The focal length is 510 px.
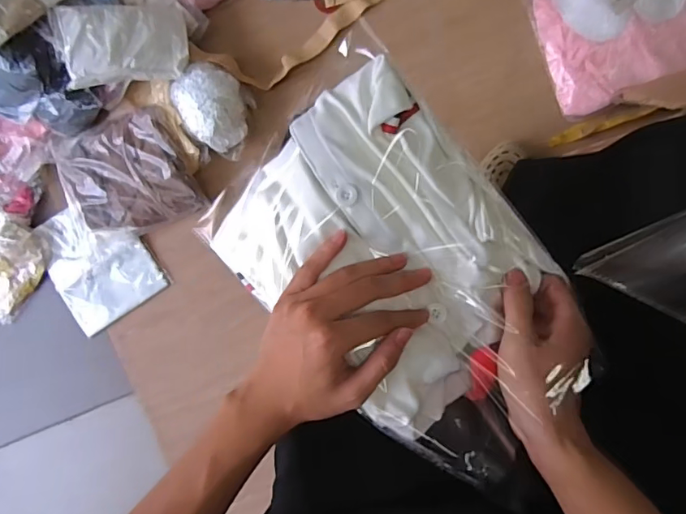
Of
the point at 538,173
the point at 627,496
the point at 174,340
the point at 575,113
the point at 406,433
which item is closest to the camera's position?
the point at 627,496

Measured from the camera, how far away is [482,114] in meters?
0.99

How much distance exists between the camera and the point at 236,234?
1.464ft

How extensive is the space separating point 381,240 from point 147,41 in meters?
0.77

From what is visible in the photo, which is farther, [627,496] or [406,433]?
[406,433]

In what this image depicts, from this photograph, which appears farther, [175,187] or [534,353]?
[175,187]

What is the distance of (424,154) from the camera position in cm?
39.6

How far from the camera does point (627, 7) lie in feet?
2.85

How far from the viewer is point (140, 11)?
3.064 ft

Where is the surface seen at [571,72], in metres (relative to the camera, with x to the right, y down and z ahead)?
(0.415, -0.335, 0.921)

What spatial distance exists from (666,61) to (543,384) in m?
0.79

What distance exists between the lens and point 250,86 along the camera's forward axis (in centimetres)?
100.7

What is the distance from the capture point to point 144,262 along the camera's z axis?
108.0 cm

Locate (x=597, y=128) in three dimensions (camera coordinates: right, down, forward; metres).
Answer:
(0.467, -0.237, 0.933)

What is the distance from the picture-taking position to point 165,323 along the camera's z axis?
1066mm

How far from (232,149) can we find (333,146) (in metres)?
0.64

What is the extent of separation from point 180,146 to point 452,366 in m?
0.78

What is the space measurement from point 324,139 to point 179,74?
676 mm

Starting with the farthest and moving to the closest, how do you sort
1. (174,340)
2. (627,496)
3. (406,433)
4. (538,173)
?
(174,340), (538,173), (406,433), (627,496)

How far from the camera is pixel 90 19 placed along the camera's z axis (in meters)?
0.91

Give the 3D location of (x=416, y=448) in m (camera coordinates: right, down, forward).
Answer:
(0.056, 0.147, 0.390)

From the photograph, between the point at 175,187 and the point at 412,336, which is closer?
the point at 412,336

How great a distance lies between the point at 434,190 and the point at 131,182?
792 mm
